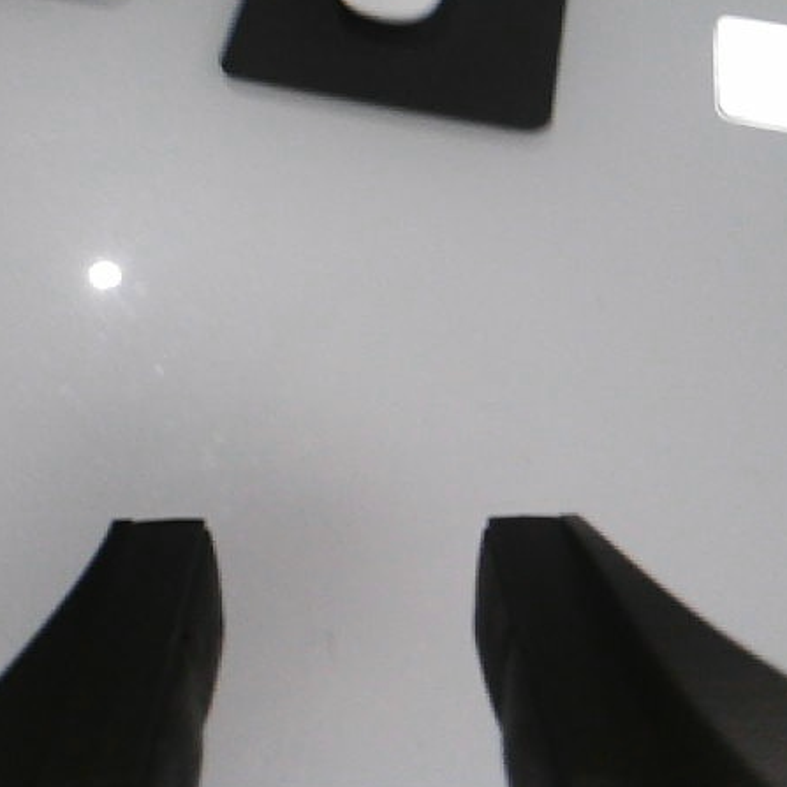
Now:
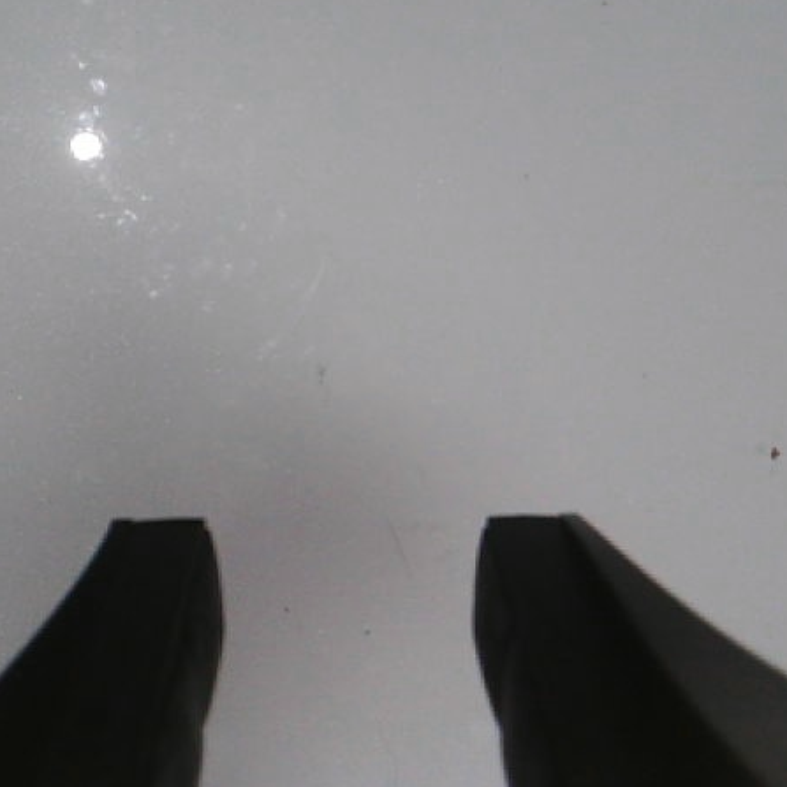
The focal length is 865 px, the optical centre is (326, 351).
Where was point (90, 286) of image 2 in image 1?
hidden
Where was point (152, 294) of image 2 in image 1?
hidden
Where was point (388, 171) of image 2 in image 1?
[403, 452]
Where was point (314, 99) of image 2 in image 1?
[339, 380]
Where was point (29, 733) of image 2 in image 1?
on the gripper
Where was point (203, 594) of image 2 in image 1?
on the gripper
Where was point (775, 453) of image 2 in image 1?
hidden
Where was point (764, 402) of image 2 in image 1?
hidden
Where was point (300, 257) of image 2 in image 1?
[320, 534]
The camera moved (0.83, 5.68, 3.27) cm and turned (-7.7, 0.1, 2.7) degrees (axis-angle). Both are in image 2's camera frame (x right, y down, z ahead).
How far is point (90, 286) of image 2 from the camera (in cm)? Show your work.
Match in image 1: hidden, so can't triangulate
Estimated depth ≈ 29.1 cm
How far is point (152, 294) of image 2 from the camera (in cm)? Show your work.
Match in image 1: hidden, so can't triangulate
Estimated depth ≈ 29.1 cm
